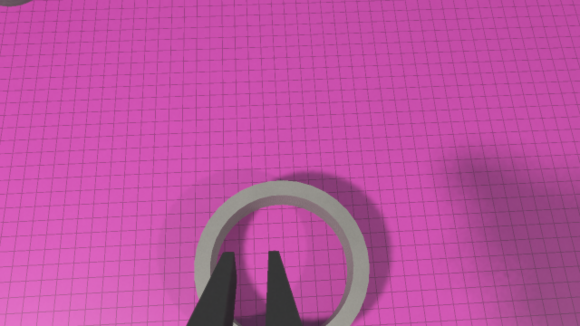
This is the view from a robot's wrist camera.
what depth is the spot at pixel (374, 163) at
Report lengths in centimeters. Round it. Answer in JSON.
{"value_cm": 29}
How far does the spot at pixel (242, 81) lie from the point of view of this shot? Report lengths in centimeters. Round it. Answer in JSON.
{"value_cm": 31}
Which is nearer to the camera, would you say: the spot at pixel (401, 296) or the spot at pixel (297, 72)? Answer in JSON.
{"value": "spot at pixel (401, 296)"}
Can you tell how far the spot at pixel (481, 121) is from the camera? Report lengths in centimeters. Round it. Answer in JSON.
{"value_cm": 30}
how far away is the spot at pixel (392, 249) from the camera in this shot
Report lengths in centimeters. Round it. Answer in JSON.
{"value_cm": 27}
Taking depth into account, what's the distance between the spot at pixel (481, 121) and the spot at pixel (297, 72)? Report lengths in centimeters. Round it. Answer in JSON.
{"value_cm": 12}
